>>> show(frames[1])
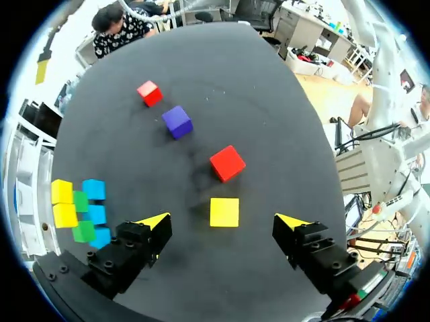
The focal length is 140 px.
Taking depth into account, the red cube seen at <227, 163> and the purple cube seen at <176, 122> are 0.082 metres apart.
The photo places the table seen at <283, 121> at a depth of 0.206 metres.
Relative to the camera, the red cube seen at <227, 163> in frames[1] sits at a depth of 0.154 metres.
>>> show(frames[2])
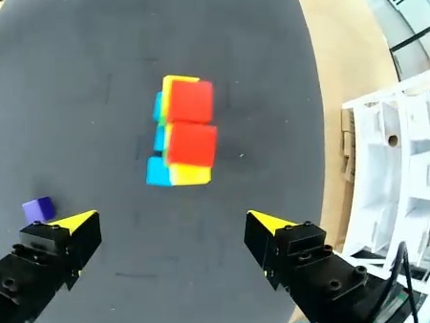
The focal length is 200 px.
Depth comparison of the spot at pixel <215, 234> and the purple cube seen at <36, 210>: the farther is the spot at pixel <215, 234>.
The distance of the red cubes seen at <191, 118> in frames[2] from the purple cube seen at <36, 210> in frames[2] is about 0.219 metres.
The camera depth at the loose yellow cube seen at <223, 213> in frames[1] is 0.141 metres.
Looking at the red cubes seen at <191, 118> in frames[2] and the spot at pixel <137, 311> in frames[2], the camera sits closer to the red cubes seen at <191, 118> in frames[2].
